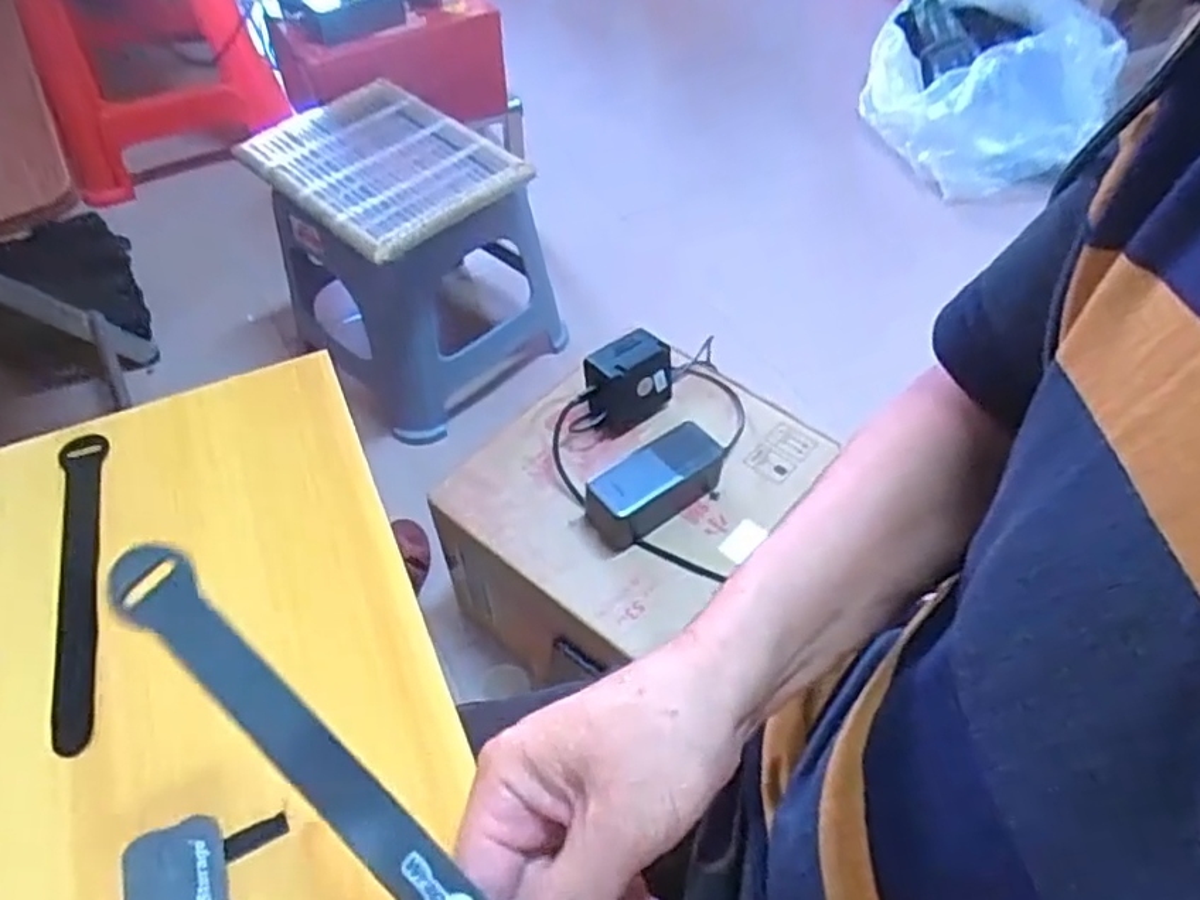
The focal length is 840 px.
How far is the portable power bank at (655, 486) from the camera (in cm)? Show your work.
Endpoints: (591, 526), (717, 442)
True span ≈ 14.0 cm
Apparent span = √((717 − 591)² + (526 − 442)²) = 151 px
Depth = focal length × true span / apparent span = 840 × 14.0 / 151 = 77.9 cm
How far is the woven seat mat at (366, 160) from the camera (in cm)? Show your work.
Endpoints: (234, 148), (533, 174)
True span ≈ 35.6 cm
Apparent span = √((533 − 234)² + (174 − 148)²) = 300 px
Depth = focal length × true span / apparent span = 840 × 35.6 / 300 = 99.7 cm
